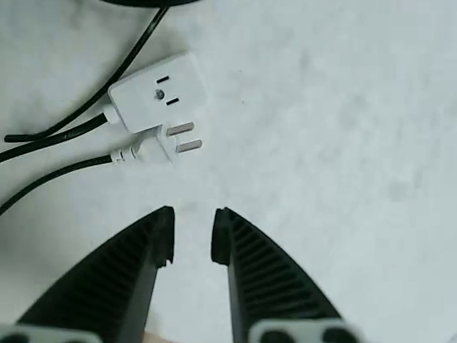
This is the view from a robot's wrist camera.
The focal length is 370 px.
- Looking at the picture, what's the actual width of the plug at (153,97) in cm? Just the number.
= 2.9
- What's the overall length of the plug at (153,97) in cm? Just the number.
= 5.5
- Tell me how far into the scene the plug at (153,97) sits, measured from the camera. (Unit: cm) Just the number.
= 19.3
